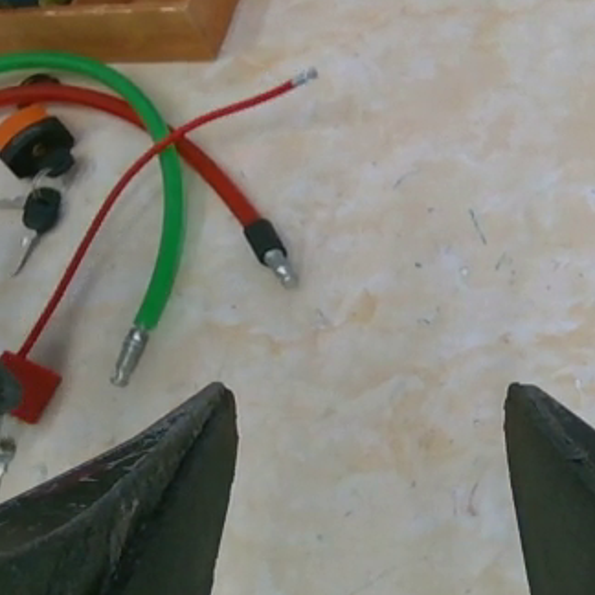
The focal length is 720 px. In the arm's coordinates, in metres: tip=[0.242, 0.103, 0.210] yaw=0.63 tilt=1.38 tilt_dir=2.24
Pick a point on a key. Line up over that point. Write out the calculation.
Key: at (44, 204)
Going straight down, the gripper lands at: (475, 554)
Offset right in the image ≈ -0.262 m
Offset up in the image ≈ 0.219 m
Image right, in the arm's axes = (cos(yaw), sin(yaw)) = (cos(0.63), sin(0.63)) = (0.808, 0.589)
Image up, in the arm's axes = (-sin(yaw), cos(yaw)) = (-0.589, 0.808)
Move = offset right × image right + offset up × image up = -0.262 × (0.808, 0.589) + 0.219 × (-0.589, 0.808) = (-0.341, 0.023) m
Goal = tip + move = (0.242, 0.103) + (-0.341, 0.023) = (-0.099, 0.126) m
Distance to move = √((-0.341)² + 0.023²) = 0.342 m
Lined up already (within 0.02 m)? 0.342 ≥ 0.02, so no
